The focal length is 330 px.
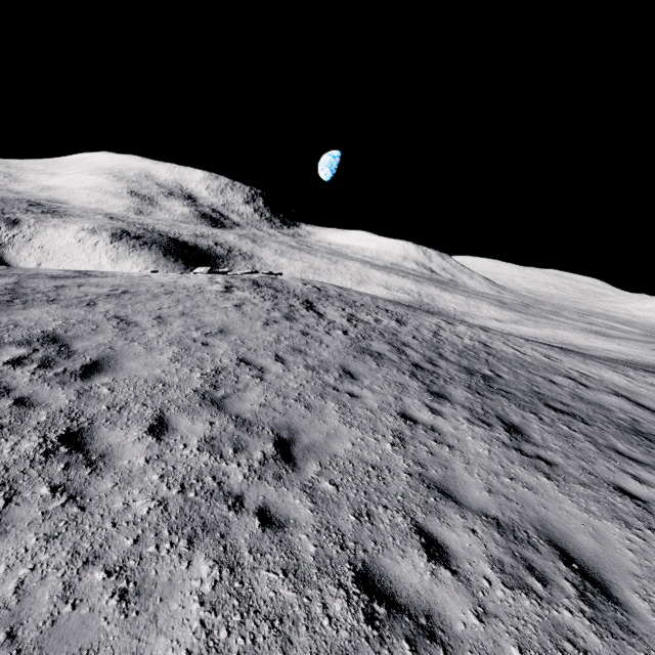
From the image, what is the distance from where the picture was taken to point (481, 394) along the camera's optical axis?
9664mm

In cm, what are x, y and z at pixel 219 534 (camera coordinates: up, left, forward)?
(-219, 114, 346)

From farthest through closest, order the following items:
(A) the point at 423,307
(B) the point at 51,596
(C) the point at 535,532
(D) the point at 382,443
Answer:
(A) the point at 423,307, (D) the point at 382,443, (C) the point at 535,532, (B) the point at 51,596

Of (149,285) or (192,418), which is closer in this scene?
(192,418)

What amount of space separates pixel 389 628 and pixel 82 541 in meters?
2.95

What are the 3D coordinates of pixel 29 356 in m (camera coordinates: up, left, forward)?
(-0.55, 5.60, 6.14)

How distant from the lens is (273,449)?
5.05 meters

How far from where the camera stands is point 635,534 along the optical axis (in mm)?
4969

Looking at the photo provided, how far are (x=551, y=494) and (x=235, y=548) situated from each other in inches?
204

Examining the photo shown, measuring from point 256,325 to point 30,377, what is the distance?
653 centimetres

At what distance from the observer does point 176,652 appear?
96.4 inches

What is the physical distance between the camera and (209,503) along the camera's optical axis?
3836 millimetres

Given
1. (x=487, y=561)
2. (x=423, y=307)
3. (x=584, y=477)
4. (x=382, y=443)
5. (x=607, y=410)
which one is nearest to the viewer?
(x=487, y=561)

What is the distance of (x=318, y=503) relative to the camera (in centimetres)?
421

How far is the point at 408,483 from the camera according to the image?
196 inches

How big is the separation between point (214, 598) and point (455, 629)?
7.33ft

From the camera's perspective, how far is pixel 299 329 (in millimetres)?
12336

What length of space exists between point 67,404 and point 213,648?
4.19 m

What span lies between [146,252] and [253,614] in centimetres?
8870

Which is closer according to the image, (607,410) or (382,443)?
(382,443)

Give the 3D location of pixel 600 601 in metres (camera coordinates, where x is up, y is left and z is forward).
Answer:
(-3.09, -3.08, 3.70)

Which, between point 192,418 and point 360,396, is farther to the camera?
point 360,396

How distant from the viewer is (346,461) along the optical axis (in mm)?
5176
